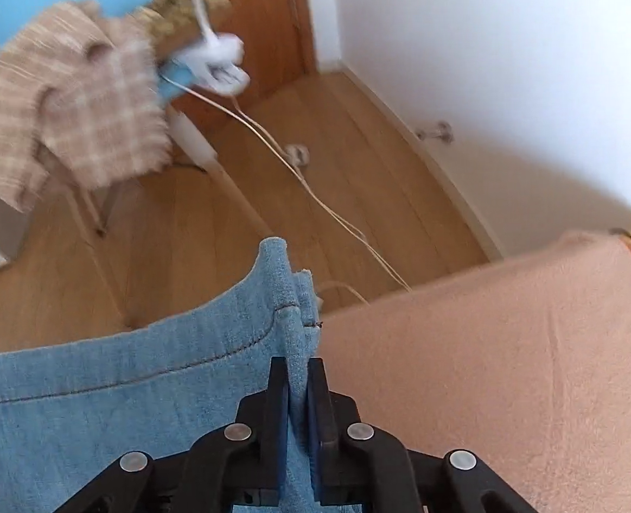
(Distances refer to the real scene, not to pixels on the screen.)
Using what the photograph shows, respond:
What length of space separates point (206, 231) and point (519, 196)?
0.658m

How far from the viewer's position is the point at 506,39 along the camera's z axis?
0.383m

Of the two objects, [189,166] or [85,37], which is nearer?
[85,37]

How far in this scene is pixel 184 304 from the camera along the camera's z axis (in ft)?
2.087

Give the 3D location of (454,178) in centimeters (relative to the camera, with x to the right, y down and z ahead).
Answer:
(32.1, -18.1, 70.7)

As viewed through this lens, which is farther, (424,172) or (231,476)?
(424,172)

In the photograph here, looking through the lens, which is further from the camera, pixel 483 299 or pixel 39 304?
pixel 39 304

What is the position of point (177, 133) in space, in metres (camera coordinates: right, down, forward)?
(-0.217, -0.199, 0.476)

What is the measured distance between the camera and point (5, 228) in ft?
2.598

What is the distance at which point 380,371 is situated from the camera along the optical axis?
179 millimetres

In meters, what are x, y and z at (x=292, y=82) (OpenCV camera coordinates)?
(-0.077, -0.669, 1.159)

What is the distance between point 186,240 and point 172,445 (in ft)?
2.106

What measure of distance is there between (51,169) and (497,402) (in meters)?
0.447

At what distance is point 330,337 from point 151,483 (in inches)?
6.00

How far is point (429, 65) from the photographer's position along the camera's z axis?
634 mm

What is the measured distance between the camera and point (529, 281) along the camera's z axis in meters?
0.207

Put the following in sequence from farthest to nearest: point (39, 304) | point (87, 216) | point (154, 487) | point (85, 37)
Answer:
point (39, 304), point (87, 216), point (85, 37), point (154, 487)

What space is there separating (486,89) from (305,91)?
0.755 m

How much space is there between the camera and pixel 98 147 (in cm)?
29.1

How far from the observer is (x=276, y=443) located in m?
0.073

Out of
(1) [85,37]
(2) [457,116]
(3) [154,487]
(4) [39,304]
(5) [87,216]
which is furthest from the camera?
(4) [39,304]

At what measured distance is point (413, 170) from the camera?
2.623 ft

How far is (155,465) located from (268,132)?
3.251 feet
